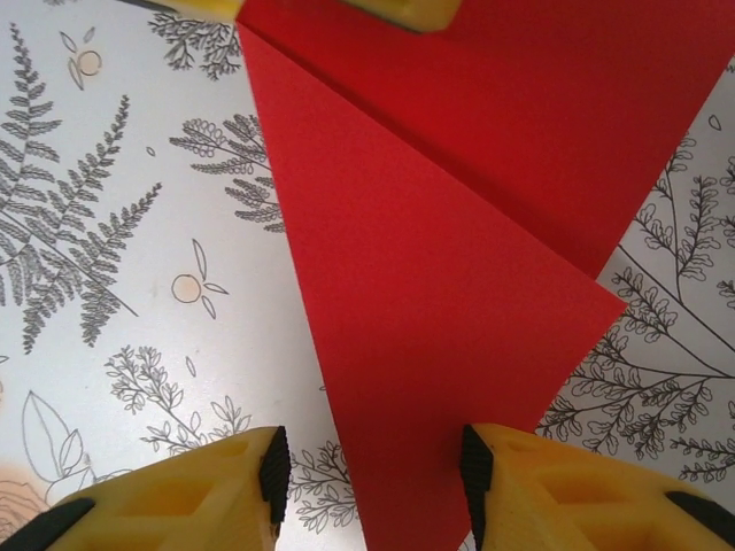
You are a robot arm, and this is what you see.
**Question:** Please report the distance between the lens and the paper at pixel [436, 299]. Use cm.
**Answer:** 10.6cm, roughly.

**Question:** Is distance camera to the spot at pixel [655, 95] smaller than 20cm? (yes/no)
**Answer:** Yes.

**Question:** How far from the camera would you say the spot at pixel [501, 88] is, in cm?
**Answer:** 11.0cm or so.

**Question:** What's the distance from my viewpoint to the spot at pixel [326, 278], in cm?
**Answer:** 10.5cm from the camera.

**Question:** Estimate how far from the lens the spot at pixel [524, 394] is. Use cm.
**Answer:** 10.5cm.

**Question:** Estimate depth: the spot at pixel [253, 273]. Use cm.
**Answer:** Its depth is about 12.3cm.

